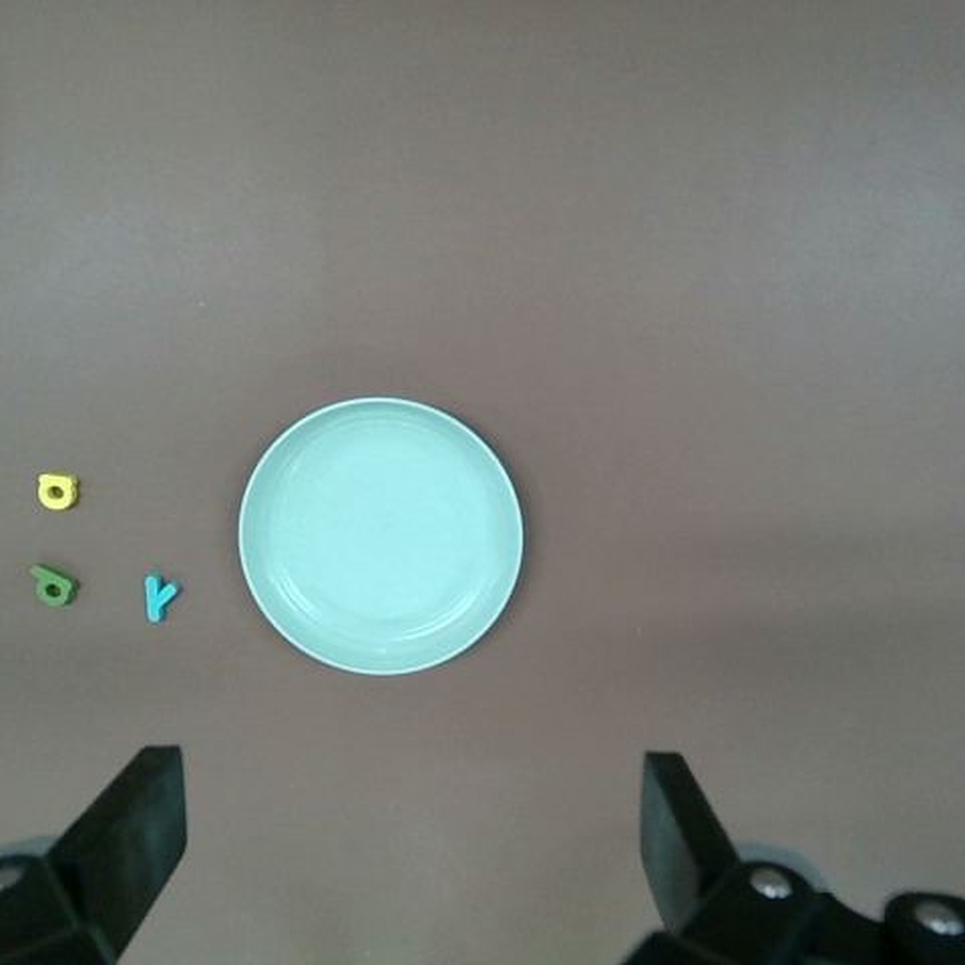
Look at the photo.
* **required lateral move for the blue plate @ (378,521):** Left
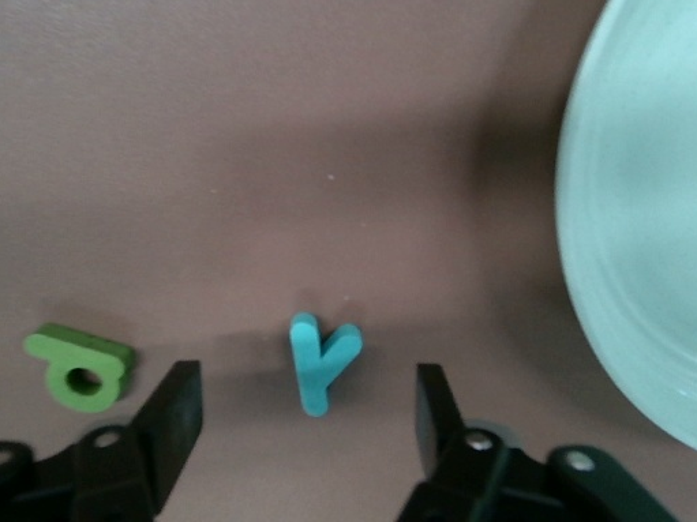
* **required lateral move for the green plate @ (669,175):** Right
